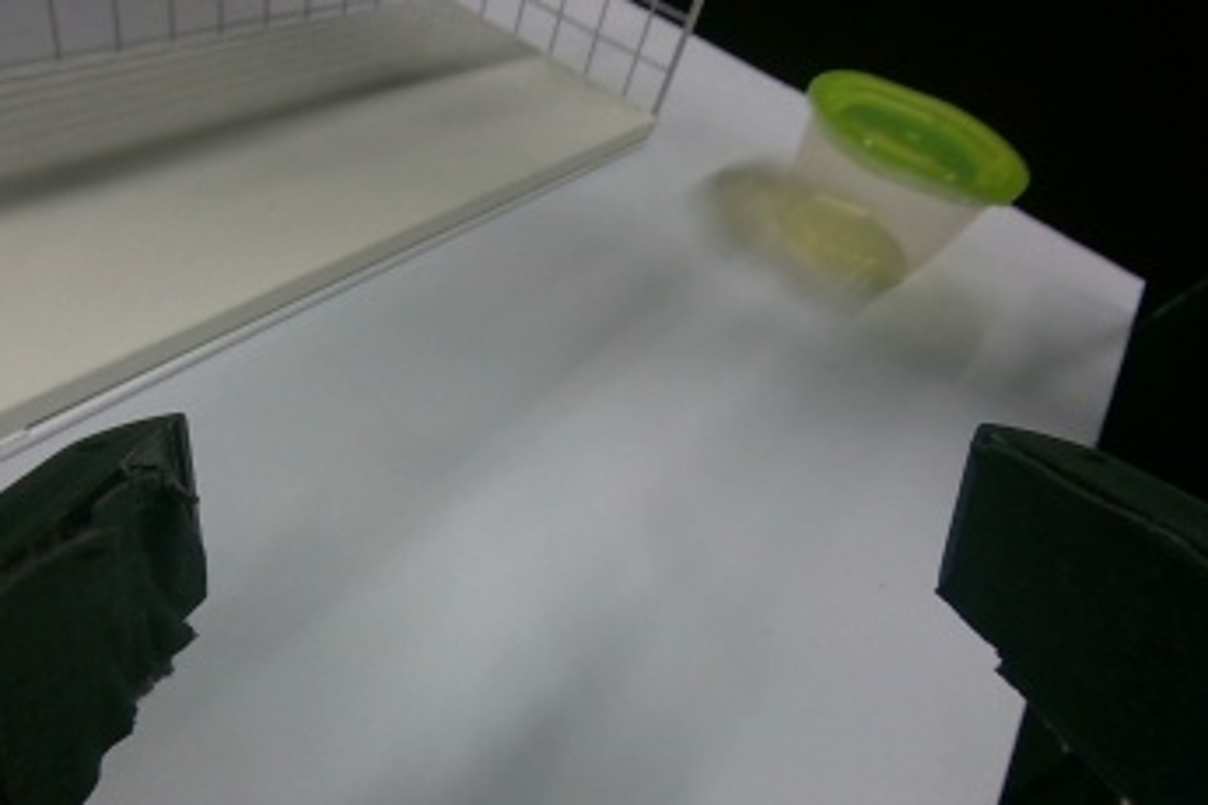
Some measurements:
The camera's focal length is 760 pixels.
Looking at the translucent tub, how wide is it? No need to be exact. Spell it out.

eight centimetres

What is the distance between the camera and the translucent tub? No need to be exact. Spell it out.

thirty-four centimetres

